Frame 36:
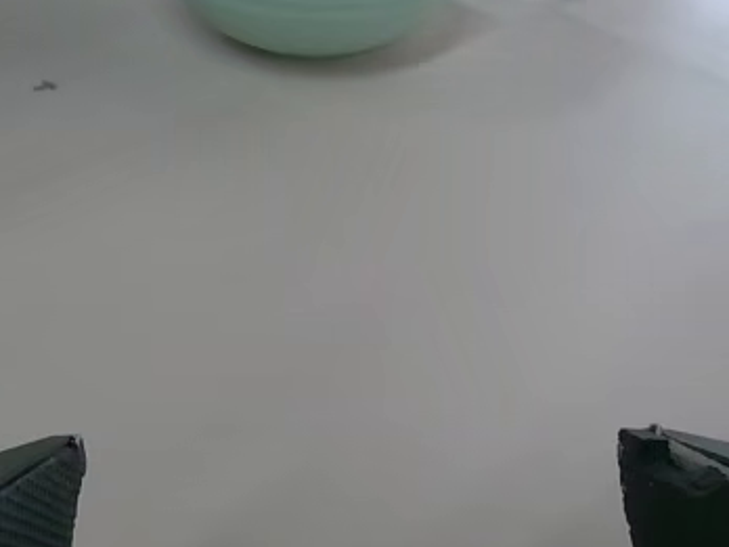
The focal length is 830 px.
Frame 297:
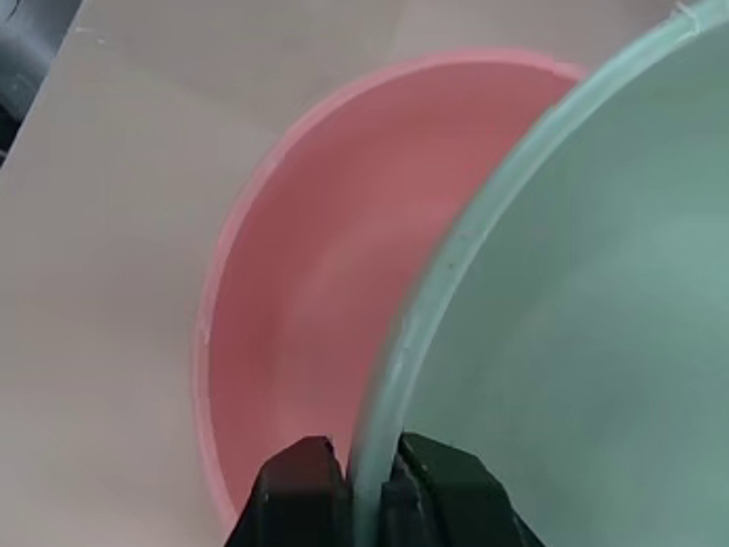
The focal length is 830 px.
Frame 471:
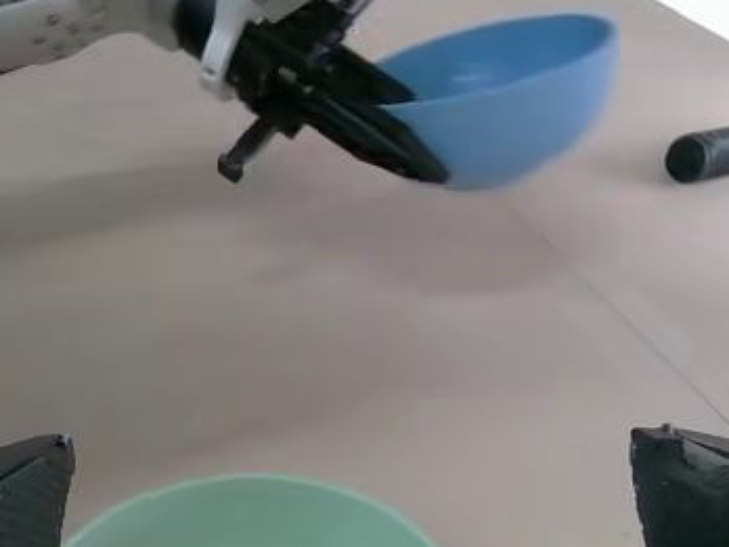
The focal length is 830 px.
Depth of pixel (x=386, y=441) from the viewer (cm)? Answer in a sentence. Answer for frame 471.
Pixel (x=386, y=441) sits about 37.8 cm away.
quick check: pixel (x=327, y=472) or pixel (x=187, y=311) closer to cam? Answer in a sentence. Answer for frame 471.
Pixel (x=327, y=472) sits closer.
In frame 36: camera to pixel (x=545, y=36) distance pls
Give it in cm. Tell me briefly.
Close to 36.3 cm.
